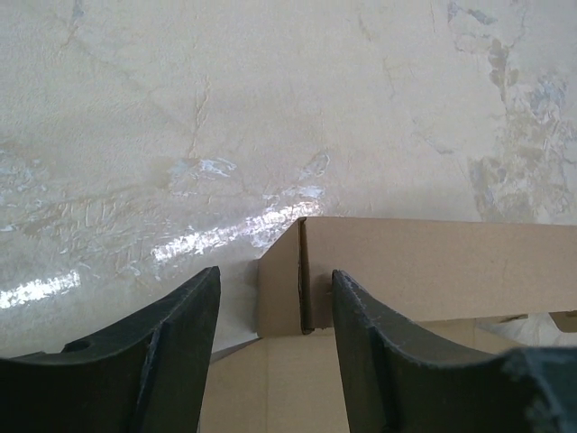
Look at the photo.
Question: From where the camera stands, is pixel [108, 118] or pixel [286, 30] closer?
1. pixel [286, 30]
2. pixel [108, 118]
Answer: 2. pixel [108, 118]

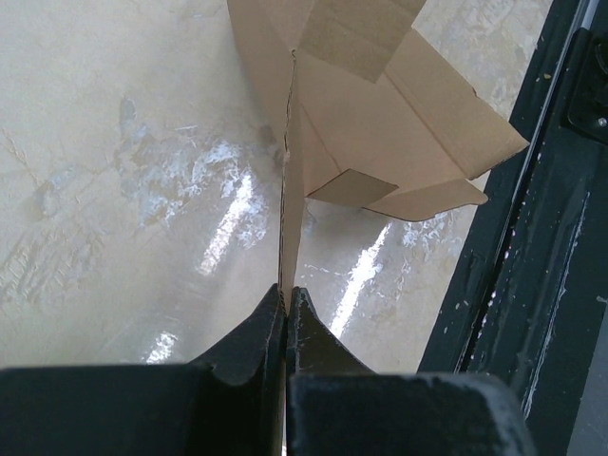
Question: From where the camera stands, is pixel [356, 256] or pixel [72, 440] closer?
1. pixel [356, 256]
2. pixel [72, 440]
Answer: 2. pixel [72, 440]

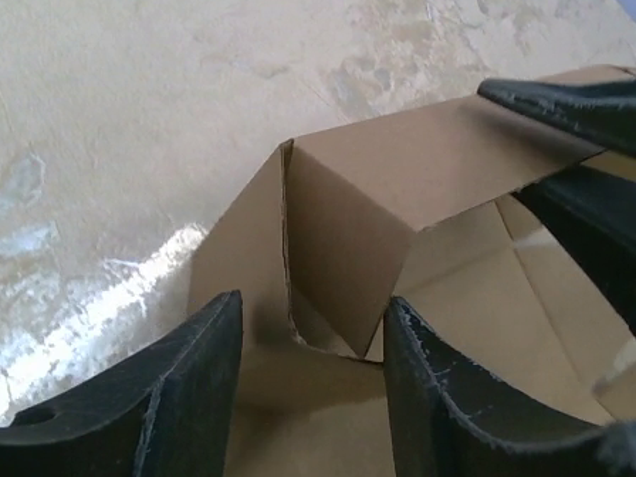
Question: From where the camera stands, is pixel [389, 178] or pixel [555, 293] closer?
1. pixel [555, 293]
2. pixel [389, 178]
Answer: 2. pixel [389, 178]

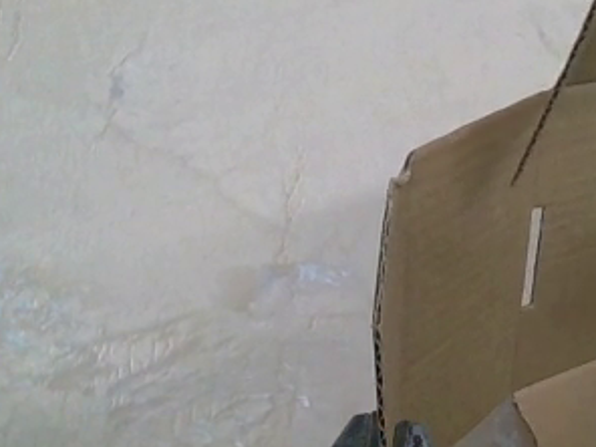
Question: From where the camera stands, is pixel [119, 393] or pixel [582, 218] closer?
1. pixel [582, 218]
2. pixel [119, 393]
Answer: 1. pixel [582, 218]

